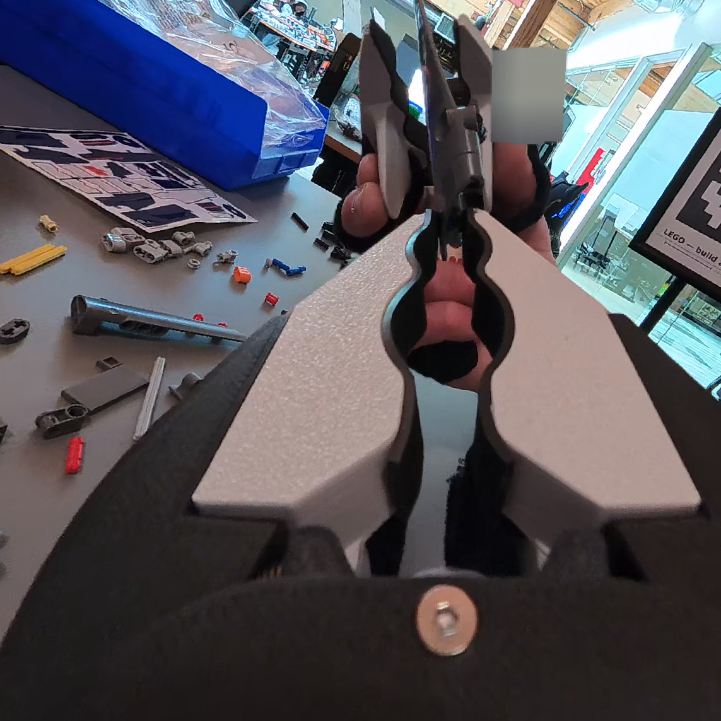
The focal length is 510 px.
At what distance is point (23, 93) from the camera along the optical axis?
0.482 m

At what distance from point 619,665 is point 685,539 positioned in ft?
0.062

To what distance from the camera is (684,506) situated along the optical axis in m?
0.061

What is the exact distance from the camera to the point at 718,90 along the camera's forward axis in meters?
3.212

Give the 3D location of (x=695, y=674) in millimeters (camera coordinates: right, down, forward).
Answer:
(31, 27, 47)

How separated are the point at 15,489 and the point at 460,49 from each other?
0.221m

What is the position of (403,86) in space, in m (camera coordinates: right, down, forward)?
(0.020, -0.119, 0.201)

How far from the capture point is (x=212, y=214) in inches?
17.61

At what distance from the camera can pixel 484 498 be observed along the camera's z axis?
0.957 ft

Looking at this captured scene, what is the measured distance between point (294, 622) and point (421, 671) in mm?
13

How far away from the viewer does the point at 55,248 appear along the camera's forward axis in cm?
31.6

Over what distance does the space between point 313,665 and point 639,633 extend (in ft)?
0.100

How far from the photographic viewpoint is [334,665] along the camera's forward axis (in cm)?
5.3

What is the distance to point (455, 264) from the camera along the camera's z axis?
23.6 cm

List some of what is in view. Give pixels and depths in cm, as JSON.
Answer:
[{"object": "sticker sheet", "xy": [107, 176], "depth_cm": 42.0}]
